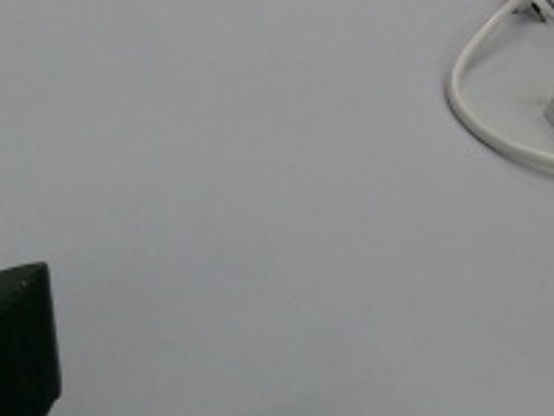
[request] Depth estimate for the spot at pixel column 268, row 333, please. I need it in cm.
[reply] Measured from the camera, the spot at pixel column 268, row 333 is 19.6 cm away.
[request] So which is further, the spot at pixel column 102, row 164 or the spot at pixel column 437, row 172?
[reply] As for the spot at pixel column 102, row 164 and the spot at pixel column 437, row 172, the farther away is the spot at pixel column 437, row 172.
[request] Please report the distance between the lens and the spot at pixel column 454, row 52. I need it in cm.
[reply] The image puts the spot at pixel column 454, row 52 at a depth of 39.4 cm.
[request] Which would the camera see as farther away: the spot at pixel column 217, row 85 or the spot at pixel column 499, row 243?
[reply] Checking the spot at pixel column 217, row 85 against the spot at pixel column 499, row 243, the farther from the camera turns out to be the spot at pixel column 217, row 85.
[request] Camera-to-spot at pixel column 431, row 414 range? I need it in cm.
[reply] The camera sees the spot at pixel column 431, row 414 at a depth of 18.6 cm.
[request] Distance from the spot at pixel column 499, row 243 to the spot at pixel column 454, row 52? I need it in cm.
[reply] Straight-line distance, the spot at pixel column 454, row 52 to the spot at pixel column 499, row 243: 17.8 cm.
